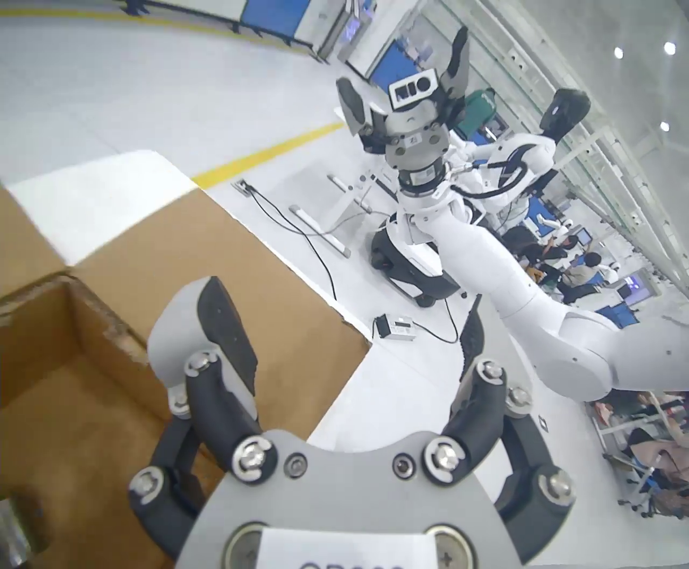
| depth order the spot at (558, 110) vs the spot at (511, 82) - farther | spot at (511, 82) |
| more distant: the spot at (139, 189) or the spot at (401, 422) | spot at (401, 422) |
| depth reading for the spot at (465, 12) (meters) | 5.68 |
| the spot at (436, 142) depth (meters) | 0.29 |
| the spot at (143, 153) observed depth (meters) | 0.46 |
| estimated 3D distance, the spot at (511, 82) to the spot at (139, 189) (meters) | 9.05 |
